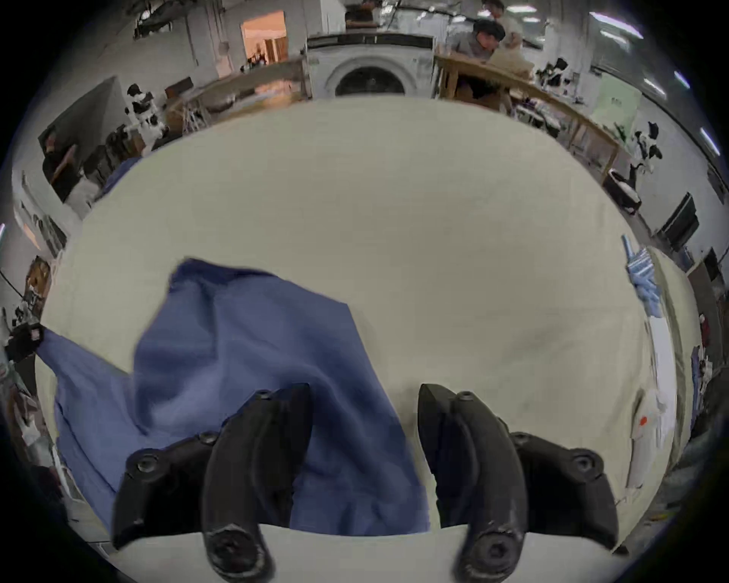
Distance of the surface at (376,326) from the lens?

5.4in

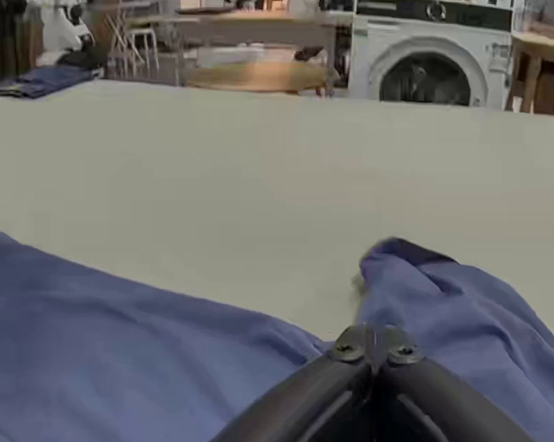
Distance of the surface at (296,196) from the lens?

19.7in

